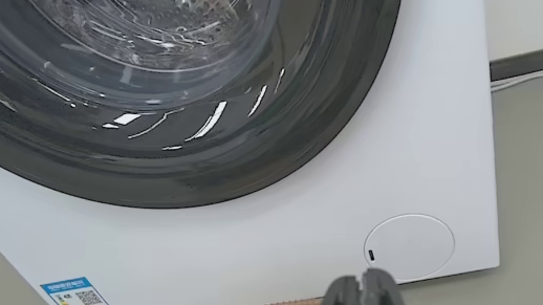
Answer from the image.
The distance from the camera to the spot at (41, 67) is 607 millimeters.
Of the spot at (283, 78) and the spot at (484, 255), the shallower in depth is the spot at (283, 78).
As the crow flies, the spot at (330, 235) to the spot at (511, 151) is 450 millimeters.
Of the spot at (511, 151) and the spot at (330, 235), the camera is farther from the spot at (511, 151).
In camera coordinates, the spot at (199, 25) has a depth of 581 millimeters.
From where the picture was taken, the spot at (327, 161) is about 602 millimeters away.
The direct distance between the spot at (484, 255) and the spot at (283, 78) works out to 364 millimeters.
